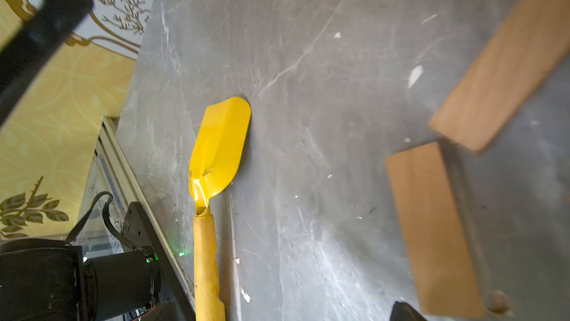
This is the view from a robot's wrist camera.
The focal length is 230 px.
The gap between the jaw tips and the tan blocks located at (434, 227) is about 8.0 cm.
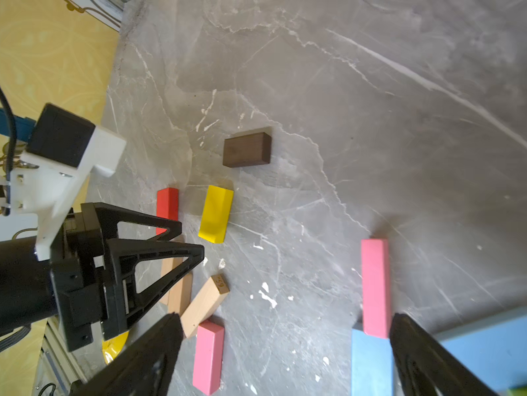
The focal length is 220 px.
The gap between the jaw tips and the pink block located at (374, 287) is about 8.6 cm.
